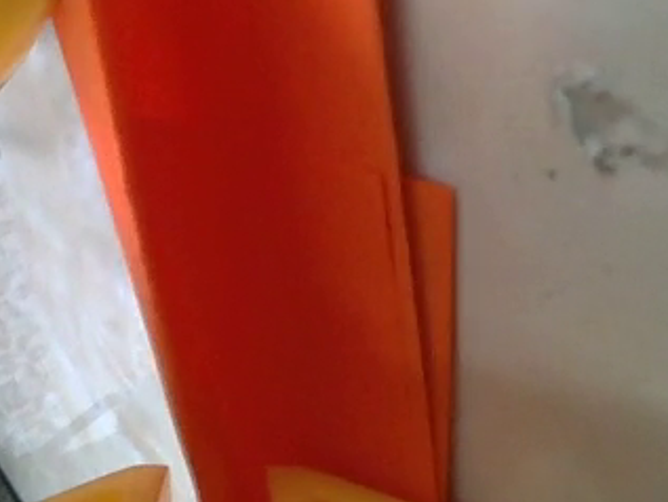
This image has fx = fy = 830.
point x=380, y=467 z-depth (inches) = 3.4
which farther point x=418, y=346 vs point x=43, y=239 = point x=43, y=239
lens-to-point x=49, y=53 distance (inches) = 5.6
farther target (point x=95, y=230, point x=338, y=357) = point x=95, y=230
